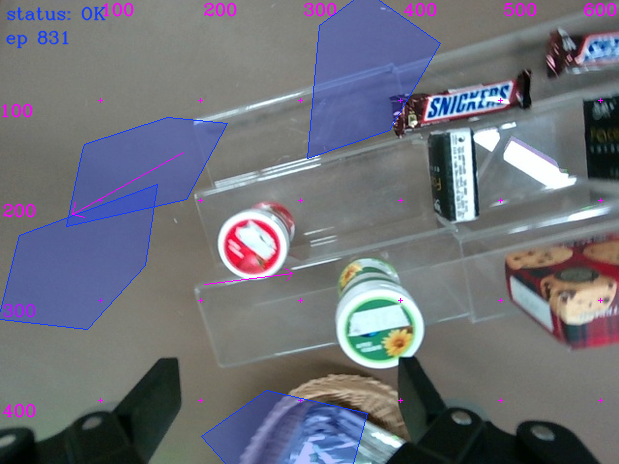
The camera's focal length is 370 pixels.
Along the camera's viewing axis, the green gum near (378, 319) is 0.234 m out.
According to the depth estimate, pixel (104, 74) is 0.438 m from the camera.
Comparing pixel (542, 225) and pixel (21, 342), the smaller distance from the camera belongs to pixel (542, 225).
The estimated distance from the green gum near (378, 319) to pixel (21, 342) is 0.536 m.
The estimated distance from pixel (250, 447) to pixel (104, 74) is 0.485 m.
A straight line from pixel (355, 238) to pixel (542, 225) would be 0.208 m long.
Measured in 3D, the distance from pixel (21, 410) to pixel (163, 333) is 0.254 m.
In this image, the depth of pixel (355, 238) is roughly 0.456 m.
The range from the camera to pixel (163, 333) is 0.498 m.
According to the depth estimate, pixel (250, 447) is 0.459 m from the camera.
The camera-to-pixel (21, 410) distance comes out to 0.533 m.
